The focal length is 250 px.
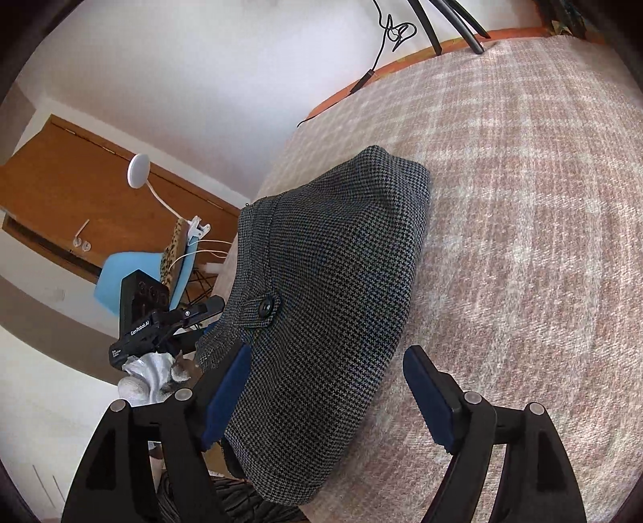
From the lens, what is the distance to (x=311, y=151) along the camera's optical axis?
384 millimetres

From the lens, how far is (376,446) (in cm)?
12.9

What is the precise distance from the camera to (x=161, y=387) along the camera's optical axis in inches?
8.73

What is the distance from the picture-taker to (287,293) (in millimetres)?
183

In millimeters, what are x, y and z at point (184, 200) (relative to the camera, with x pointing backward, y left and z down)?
(-1394, 929, -505)

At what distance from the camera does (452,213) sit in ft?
0.50

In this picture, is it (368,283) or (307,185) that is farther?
(307,185)

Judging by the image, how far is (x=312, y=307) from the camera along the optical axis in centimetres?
15.9

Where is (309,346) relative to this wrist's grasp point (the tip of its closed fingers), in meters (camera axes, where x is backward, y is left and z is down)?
(-0.019, 0.011, 0.006)

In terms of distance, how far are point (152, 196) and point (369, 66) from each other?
138.1 centimetres

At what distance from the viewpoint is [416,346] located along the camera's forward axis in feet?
0.34

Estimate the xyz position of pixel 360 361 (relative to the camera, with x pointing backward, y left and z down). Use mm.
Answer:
(-131, -20, 46)

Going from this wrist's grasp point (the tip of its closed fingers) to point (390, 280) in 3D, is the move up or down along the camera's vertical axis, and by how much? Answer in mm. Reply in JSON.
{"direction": "up", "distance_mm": 35}

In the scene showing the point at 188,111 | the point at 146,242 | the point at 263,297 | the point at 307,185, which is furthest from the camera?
the point at 146,242

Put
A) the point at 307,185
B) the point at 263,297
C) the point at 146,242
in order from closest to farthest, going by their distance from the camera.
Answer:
the point at 263,297 → the point at 307,185 → the point at 146,242

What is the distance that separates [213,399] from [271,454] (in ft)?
0.28

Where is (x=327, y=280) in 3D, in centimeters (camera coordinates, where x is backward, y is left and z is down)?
(-15.7, -0.2, 0.2)

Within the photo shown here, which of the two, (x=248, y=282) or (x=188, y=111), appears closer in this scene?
(x=248, y=282)

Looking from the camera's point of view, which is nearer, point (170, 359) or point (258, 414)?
point (258, 414)

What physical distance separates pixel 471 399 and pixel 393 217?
0.365ft

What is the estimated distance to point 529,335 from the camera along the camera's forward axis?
0.302 ft

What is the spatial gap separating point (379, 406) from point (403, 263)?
0.303ft

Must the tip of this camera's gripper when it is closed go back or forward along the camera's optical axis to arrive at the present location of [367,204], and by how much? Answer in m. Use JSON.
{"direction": "forward", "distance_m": 0.030}

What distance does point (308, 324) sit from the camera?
15.6cm

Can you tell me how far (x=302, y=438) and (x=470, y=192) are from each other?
190 mm

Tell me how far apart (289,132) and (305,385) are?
0.82m

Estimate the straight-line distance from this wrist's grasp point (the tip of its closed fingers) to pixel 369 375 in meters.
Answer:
0.03
